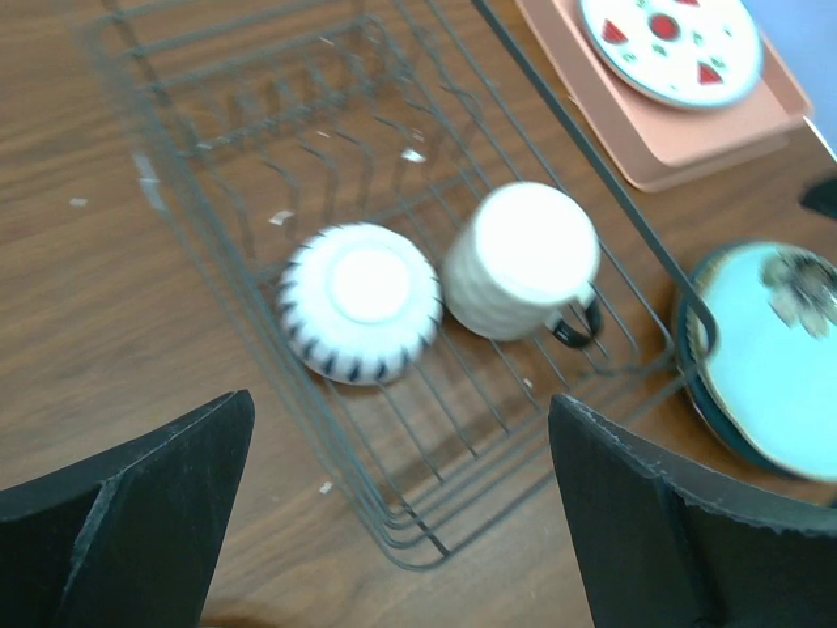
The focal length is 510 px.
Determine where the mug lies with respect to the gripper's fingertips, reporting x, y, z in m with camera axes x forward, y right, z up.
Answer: (0.162, 0.068, 0.059)
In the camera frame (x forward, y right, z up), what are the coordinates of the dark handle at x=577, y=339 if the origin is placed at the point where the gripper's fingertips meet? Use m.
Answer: (0.214, 0.115, 0.009)
